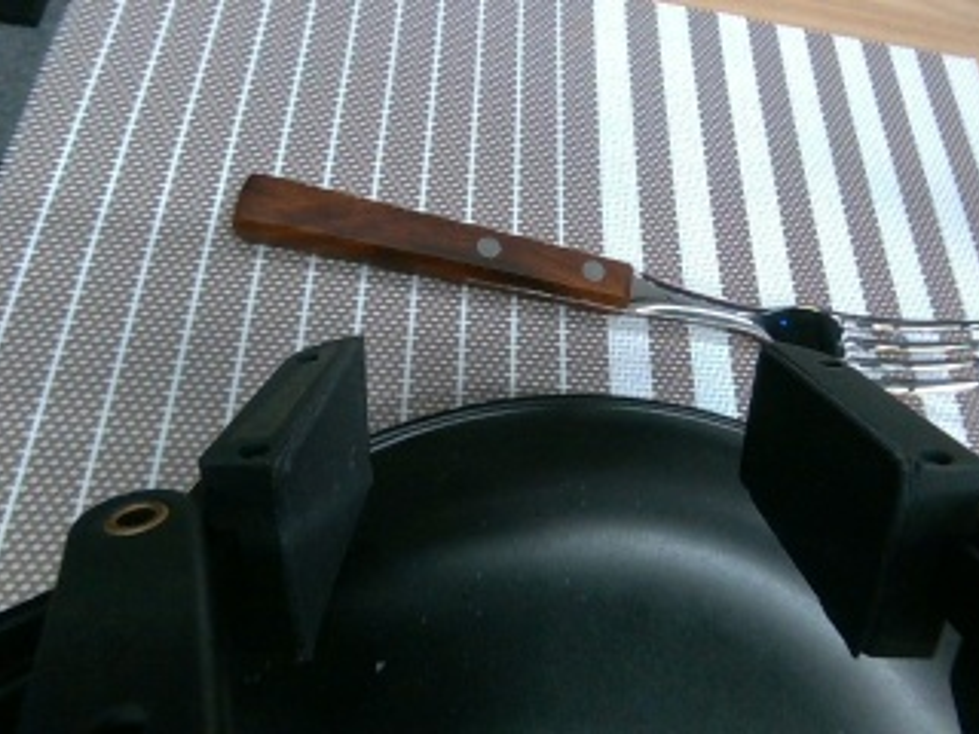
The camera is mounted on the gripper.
Prompt: Does the width of the handle fall short of 0.03m?
Response: Yes

Prompt: If the striped placemat located at (766, 160) were picked up and set down at the handle, which way would it have moved across the image: left or right?
Response: Left

Prompt: To put the handle where the black plate located at (573, 594) is, should it go right or left in the photo?
Response: Right

Prompt: Which direction in the image, down or up, should the handle be moved toward the black plate located at (573, 594)?
Response: Down

Prompt: Tell me whether the black plate located at (573, 594) has to head closer to the camera or farther from the camera to reach the striped placemat located at (766, 160).
Response: Farther

Prompt: which way does the black plate located at (573, 594) move in the image to get to the striped placemat located at (766, 160), up or down?
Response: Up

